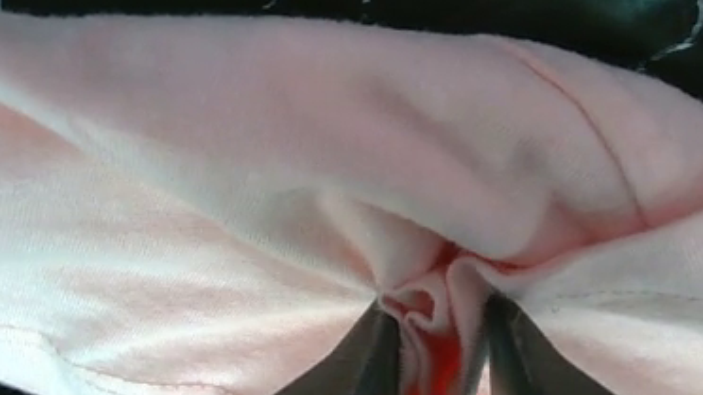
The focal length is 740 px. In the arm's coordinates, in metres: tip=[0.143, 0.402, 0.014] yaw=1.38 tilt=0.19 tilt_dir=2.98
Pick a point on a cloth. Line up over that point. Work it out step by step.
Cloth: pixel (150, 212)
Going straight down, the gripper lands at: (444, 316)
Error right in the picture ≈ -0.047 m
Error up in the picture ≈ 0.035 m
Picture right, in the arm's axes = (cos(yaw), sin(yaw)) = (cos(1.38), sin(1.38)) = (0.190, 0.982)
Picture up, in the arm's axes = (-sin(yaw), cos(yaw)) = (-0.982, 0.190)
Move = error right * picture right + error up * picture up = -0.047 * (0.190, 0.982) + 0.035 * (-0.982, 0.190) = (-0.043, -0.040) m
Target = tip + move = (0.143, 0.402) + (-0.043, -0.040) = (0.100, 0.362) m
Length of the move = sqrt((-0.043)^2 + (-0.040)^2) = 0.059 m
Lined up already (within 0.02 m)? 0.059 >= 0.02, so no
